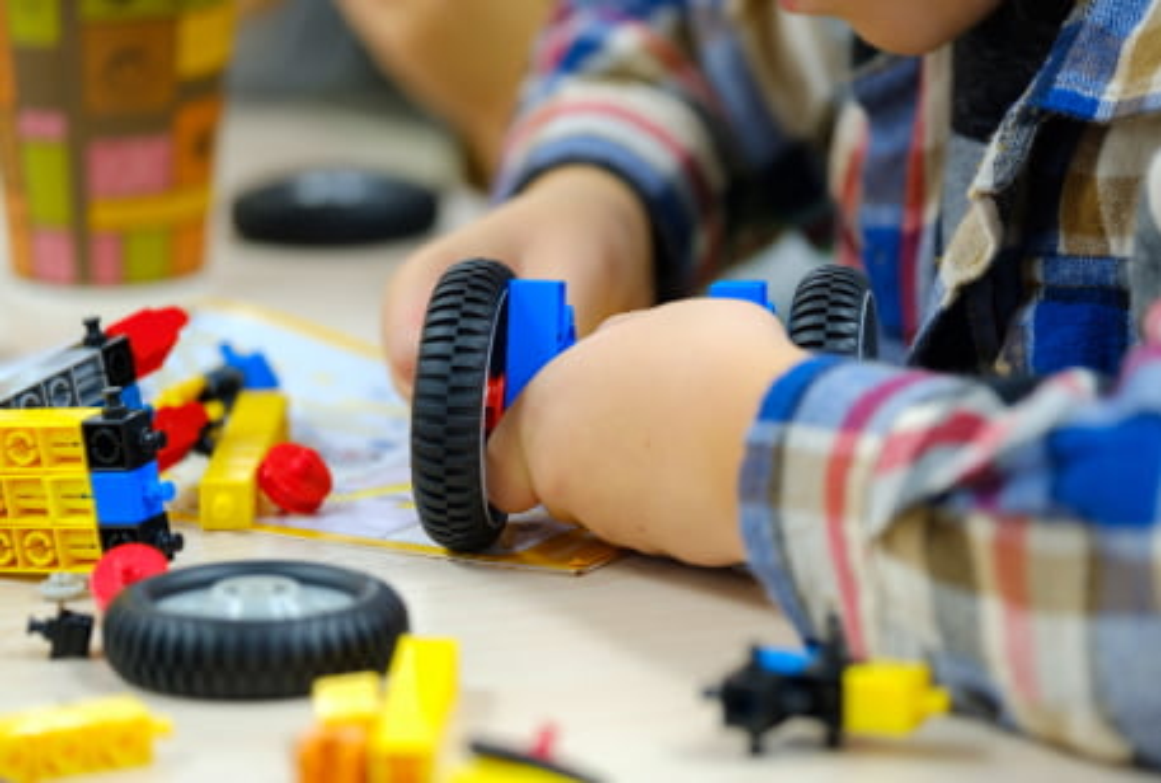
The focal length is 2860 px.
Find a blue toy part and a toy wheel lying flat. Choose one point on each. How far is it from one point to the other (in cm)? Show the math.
Blue toy part: pixel (534, 331), depth ~ 77.3 cm
Toy wheel lying flat: pixel (250, 629), depth ~ 66.6 cm
Gap in the image plane ~ 9.6 cm
Depth gap = 77.3 - 66.6 = 10.7 cm
Straight-line distance = sqrt(gap in the image plane**2 + depth gap**2) = sqrt(9.6**2 + 10.7**2) = 14.4 cm
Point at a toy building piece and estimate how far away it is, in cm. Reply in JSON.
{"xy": [829, 692], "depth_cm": 64.6}
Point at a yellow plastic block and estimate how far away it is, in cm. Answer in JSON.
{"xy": [240, 461], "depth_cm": 81.9}
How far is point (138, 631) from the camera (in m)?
0.671
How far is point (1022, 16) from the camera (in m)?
0.906
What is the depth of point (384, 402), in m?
0.936
